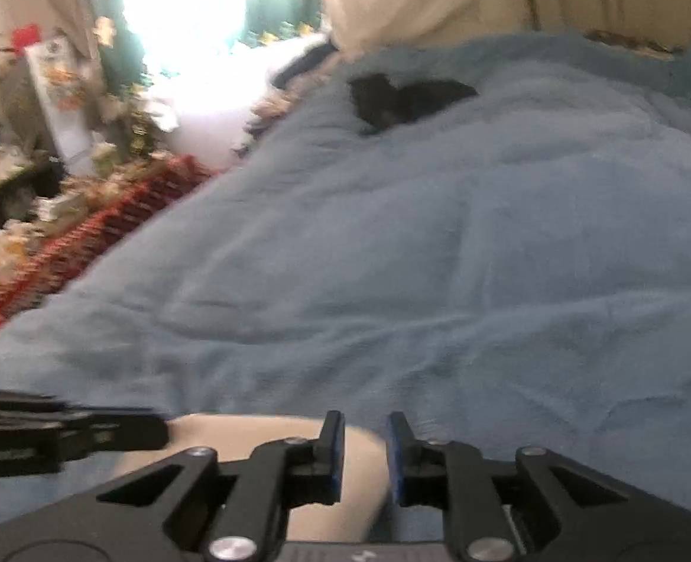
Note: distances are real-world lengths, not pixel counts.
what is distance between pixel x=551, y=305 and pixel x=506, y=363
=> 0.054m
Quick check: how far is pixel x=574, y=31 from pixel x=241, y=135?
=> 1.738m
How far is pixel x=460, y=107 from me, looking through this camera?
=> 0.874m
Depth estimate for pixel x=651, y=99, please.
=> 0.830m
Find the depth of pixel x=591, y=336.
=> 0.195m
i need the depth for pixel x=551, y=305
=> 0.232m
